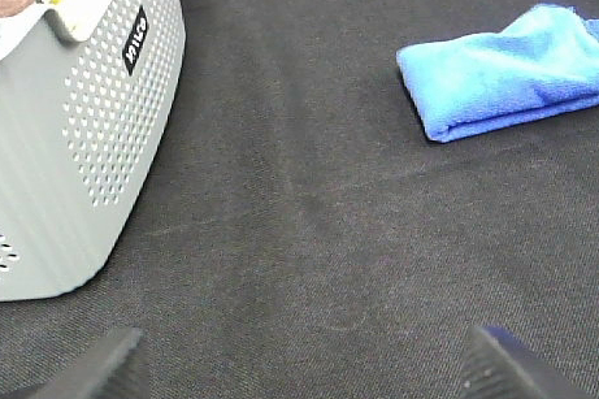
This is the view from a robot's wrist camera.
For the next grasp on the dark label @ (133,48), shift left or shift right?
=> left
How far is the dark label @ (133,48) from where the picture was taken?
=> about 45.6 cm
